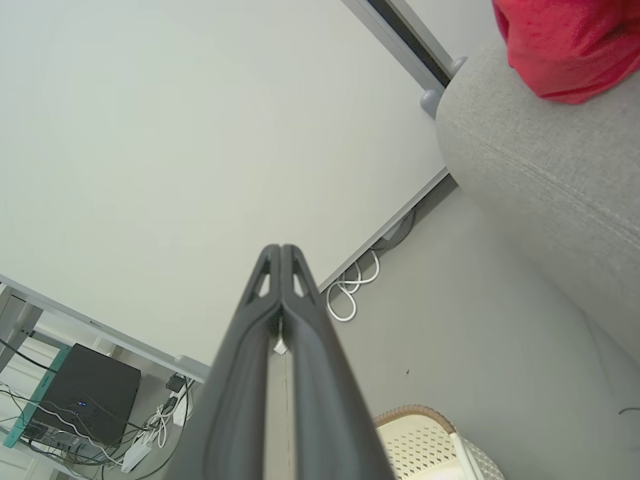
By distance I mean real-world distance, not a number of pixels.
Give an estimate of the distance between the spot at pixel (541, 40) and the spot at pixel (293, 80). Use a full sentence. A string stretched from the spot at pixel (541, 40) to the spot at pixel (293, 80) would measure 48.4 cm.
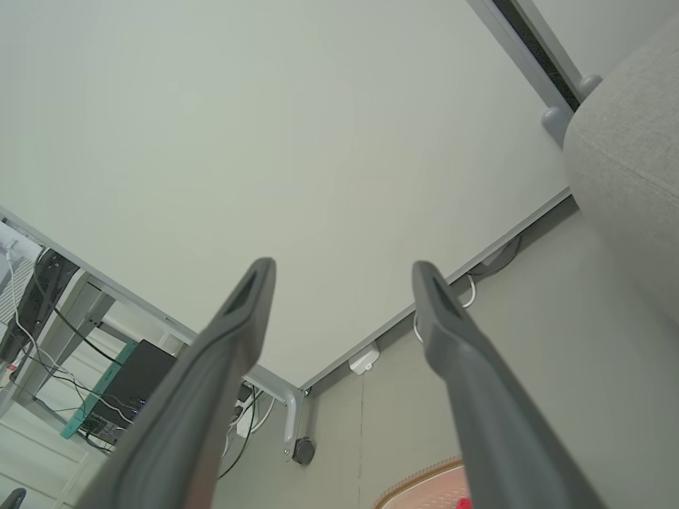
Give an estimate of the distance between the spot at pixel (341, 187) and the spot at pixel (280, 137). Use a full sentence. A string stretched from the spot at pixel (341, 187) to the spot at pixel (280, 137) would measure 15.5 cm.
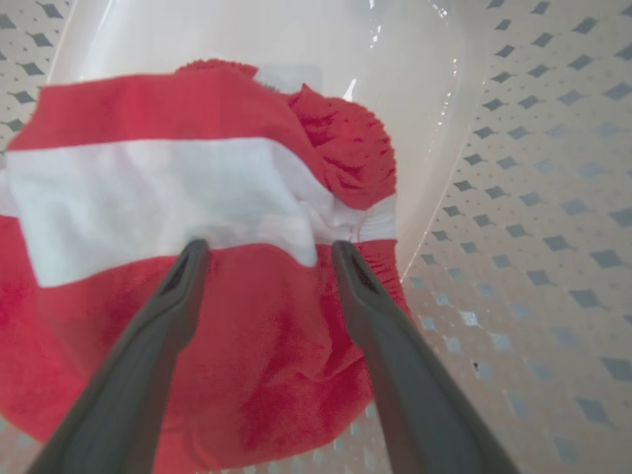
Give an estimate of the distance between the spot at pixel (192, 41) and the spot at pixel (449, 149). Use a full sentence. A string stretched from the spot at pixel (192, 41) to the spot at pixel (449, 149) would measure 12.4 cm.
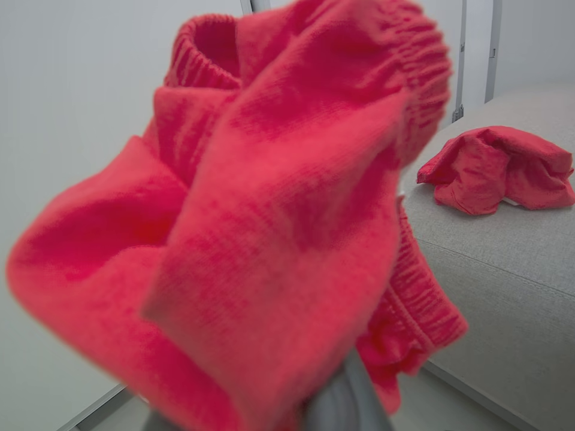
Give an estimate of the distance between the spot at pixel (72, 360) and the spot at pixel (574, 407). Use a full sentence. A string stretched from the spot at pixel (72, 360) to the spot at pixel (574, 407) would measure 78.5 cm.
